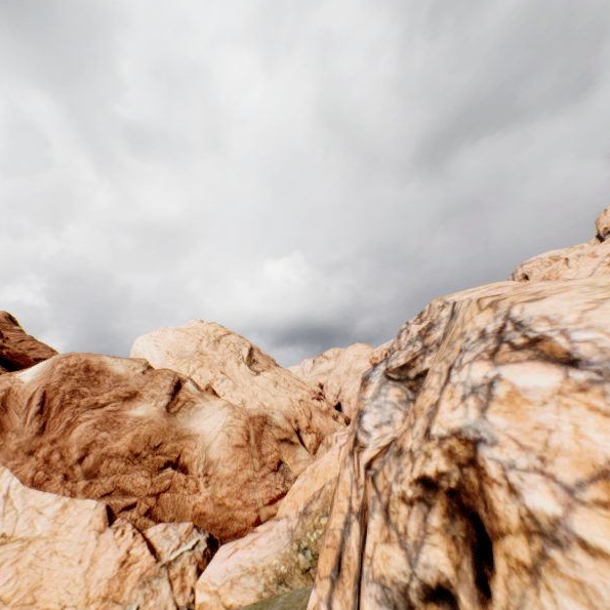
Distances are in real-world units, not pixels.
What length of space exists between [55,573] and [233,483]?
786 centimetres

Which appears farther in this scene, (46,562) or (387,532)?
(46,562)

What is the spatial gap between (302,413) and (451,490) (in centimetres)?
2269

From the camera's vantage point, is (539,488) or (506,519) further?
(506,519)

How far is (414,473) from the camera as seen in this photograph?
519 cm

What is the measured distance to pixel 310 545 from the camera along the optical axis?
1352 cm

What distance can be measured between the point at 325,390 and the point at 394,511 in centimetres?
6516

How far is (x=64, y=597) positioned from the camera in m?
12.6

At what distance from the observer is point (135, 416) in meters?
18.9

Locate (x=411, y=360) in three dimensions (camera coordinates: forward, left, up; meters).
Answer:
(8.86, -2.89, -1.52)

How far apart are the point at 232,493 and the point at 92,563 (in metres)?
6.51

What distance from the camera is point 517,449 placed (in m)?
4.00

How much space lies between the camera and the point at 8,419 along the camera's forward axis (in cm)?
1729

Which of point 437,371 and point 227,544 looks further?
point 227,544

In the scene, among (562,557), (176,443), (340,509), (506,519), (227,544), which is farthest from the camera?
(176,443)

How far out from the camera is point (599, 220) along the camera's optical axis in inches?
3000

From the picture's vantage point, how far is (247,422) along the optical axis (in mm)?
20805

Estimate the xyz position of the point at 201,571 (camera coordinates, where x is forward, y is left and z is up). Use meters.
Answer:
(15.01, 4.70, -12.15)

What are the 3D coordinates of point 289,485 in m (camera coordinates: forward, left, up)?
(19.86, 0.92, -10.94)

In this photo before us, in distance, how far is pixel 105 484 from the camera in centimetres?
1659

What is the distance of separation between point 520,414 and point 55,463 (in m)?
20.7

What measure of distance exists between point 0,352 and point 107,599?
101 ft

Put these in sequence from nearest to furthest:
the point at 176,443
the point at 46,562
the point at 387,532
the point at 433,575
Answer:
the point at 433,575 < the point at 387,532 < the point at 46,562 < the point at 176,443
